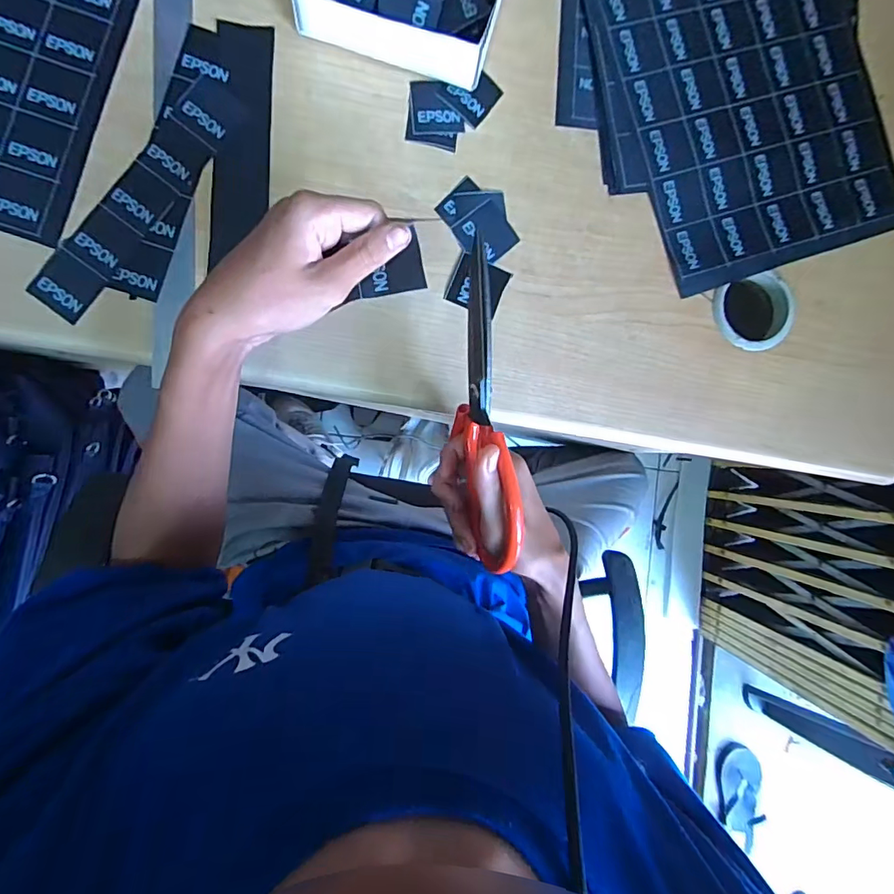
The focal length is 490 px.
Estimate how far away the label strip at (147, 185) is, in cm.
34.7
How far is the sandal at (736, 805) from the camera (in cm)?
114.9
